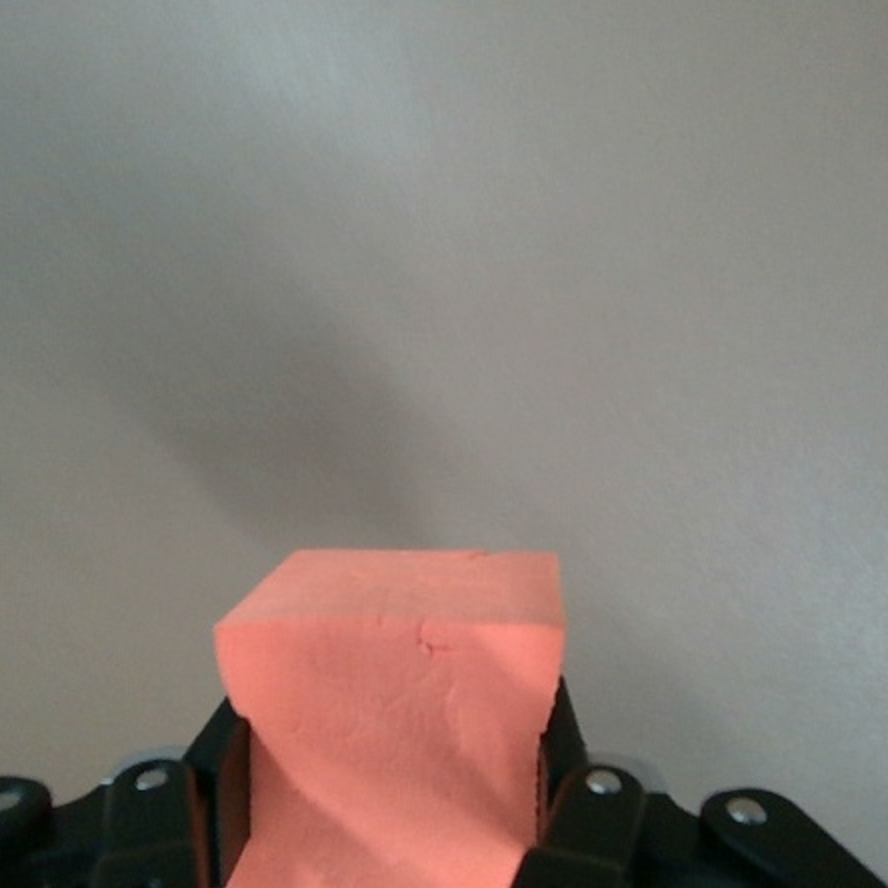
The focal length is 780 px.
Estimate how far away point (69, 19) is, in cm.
32.2
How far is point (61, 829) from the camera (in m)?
0.108
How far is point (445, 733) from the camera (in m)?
0.124
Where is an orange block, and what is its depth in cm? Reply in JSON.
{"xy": [393, 675], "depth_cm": 12.4}
